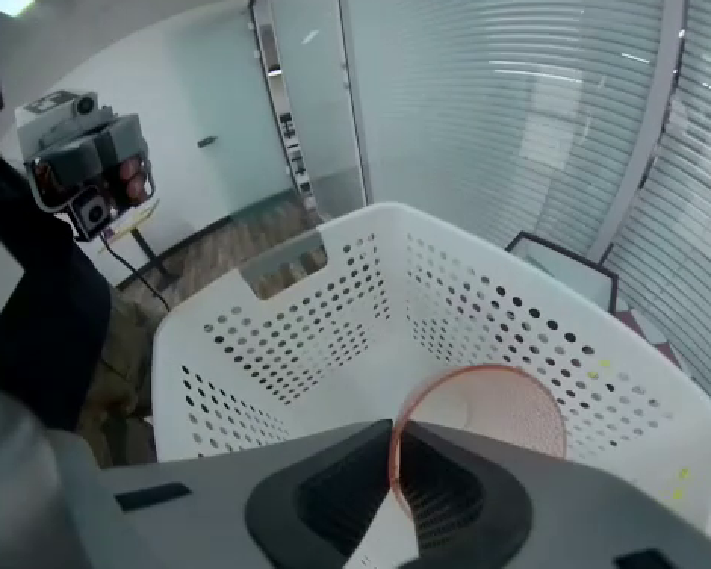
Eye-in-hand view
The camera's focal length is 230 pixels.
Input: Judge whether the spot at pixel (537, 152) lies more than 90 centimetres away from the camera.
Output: no
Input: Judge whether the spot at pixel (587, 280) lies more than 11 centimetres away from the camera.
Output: yes
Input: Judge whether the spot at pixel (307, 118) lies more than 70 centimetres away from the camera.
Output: yes
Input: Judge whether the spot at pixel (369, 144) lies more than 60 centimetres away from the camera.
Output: yes
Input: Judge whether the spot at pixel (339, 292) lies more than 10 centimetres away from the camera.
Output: yes
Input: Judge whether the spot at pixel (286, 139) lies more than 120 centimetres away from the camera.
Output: yes
